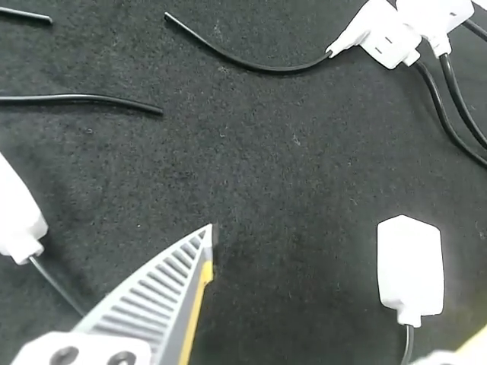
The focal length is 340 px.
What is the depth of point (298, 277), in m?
0.180
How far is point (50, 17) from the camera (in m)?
0.184
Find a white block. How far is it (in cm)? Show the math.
Pixel: (410, 262)
Endpoints: (406, 216), (414, 327)
Span in pixels = sqrt((414 - 406)**2 + (327 - 216)**2) = 111 px
Physical span ~ 5.8 cm
Depth = focal length * physical span / span in pixels = 340 * 5.8 / 111 = 17.8 cm
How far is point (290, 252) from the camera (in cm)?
18.4
